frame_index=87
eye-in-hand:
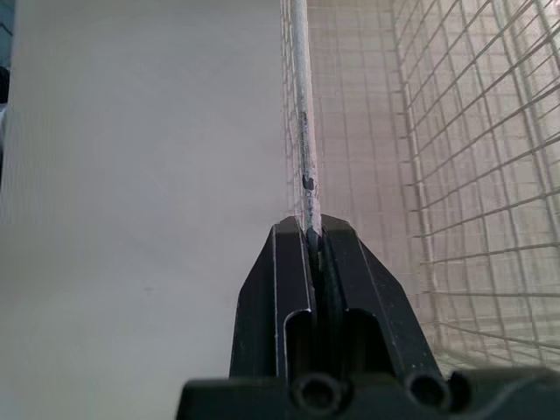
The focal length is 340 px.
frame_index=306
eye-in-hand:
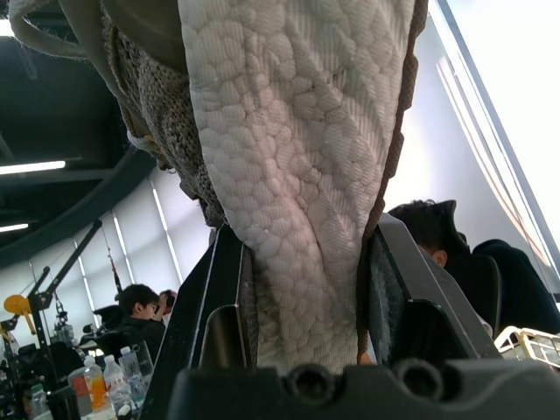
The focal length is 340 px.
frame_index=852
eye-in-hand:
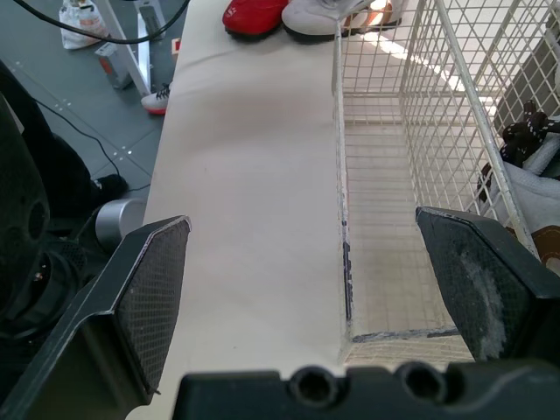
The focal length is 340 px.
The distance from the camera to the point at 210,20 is 48.7 centimeters.
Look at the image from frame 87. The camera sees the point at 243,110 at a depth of 21.9 centimeters.
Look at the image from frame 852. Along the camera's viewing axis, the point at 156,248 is 7.7 centimeters out.
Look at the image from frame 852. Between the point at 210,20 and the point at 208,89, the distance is 15.2 centimeters.
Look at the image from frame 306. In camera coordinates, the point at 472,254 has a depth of 93.0 centimeters.
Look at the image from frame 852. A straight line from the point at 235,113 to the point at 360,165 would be 15.2 centimeters long.
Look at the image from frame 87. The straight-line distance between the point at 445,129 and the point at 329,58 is 8.9 centimeters.
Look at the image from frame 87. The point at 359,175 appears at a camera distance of 21.0 centimeters.
